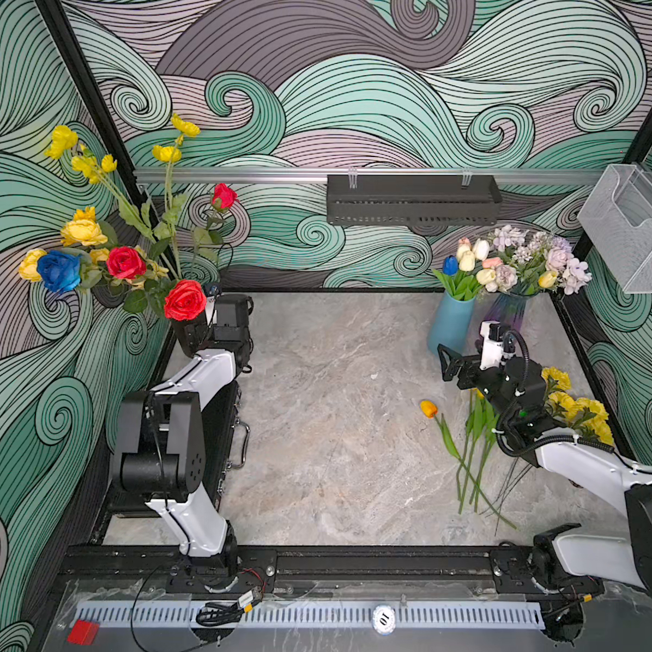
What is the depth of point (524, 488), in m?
0.852
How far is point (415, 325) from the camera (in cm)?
115.4
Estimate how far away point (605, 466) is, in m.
0.513
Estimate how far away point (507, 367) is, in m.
0.668
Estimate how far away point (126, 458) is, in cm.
48.7
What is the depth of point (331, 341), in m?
1.118
